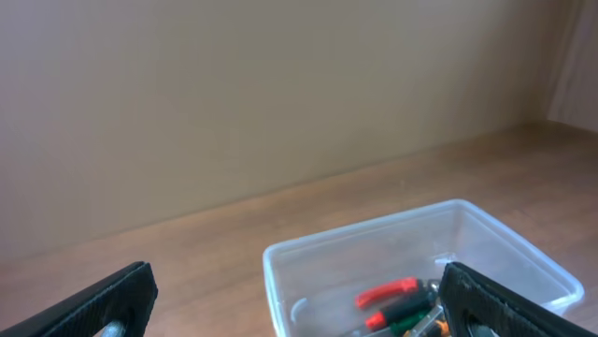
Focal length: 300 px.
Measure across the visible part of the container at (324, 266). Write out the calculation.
Actual size ≈ 32.5 cm
Opposite edges: (266, 280), (542, 253)
Size in pixels = √((542 - 266)² + (280 - 253)²) = 277 px
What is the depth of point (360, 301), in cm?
41.8
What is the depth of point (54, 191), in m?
0.549
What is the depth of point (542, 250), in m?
0.479
